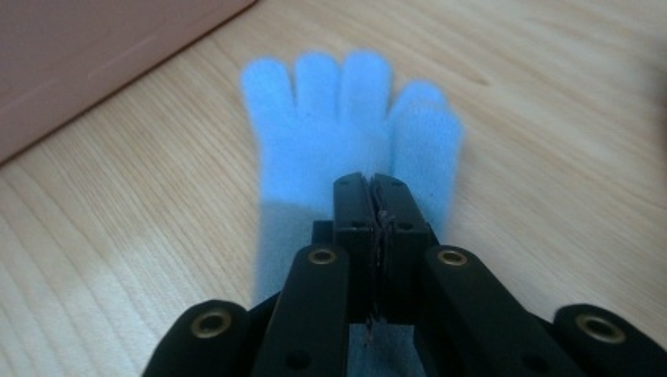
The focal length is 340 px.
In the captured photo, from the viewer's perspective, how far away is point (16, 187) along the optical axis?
135 mm

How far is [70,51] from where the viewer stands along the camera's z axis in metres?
0.126

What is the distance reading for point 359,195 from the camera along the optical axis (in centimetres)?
8.7

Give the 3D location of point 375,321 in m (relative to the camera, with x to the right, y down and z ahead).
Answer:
(0.010, 0.032, 0.082)

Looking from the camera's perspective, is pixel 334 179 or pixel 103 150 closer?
pixel 334 179

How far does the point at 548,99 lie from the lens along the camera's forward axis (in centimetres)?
13.9

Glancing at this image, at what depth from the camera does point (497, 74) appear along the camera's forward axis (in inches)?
5.76

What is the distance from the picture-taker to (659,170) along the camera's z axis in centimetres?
12.3

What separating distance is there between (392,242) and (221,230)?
0.072m

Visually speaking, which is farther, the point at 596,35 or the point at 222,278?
the point at 596,35

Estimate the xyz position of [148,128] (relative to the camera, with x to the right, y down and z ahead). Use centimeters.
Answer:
(-7.8, -2.5, 14.4)

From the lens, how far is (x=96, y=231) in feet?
0.411

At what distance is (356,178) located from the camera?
96 millimetres

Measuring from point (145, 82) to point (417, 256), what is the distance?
14.6 cm

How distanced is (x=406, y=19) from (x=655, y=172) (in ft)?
0.387

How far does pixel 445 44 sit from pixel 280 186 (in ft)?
0.347

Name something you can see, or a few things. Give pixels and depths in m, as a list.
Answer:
- light blue glove (346,124): 0.115 m

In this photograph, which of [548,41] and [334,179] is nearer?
[334,179]
